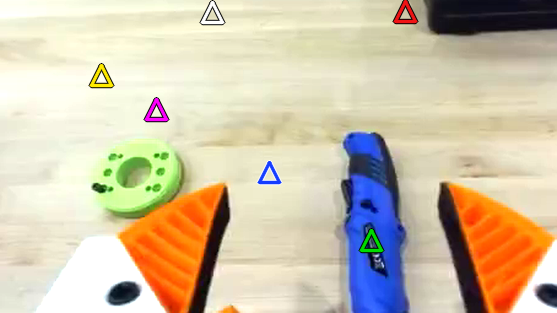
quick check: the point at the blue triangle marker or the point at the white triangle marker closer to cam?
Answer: The point at the blue triangle marker.
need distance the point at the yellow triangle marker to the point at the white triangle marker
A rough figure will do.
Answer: 169 millimetres.
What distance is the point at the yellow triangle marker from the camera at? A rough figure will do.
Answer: 603 millimetres.
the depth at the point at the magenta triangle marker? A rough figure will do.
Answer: 560 millimetres.
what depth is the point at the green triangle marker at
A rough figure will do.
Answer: 385 millimetres.
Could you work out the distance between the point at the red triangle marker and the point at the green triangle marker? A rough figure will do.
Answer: 346 millimetres.
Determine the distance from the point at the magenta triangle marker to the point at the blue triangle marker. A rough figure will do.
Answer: 170 millimetres.
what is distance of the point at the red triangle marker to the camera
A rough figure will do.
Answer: 586 millimetres.
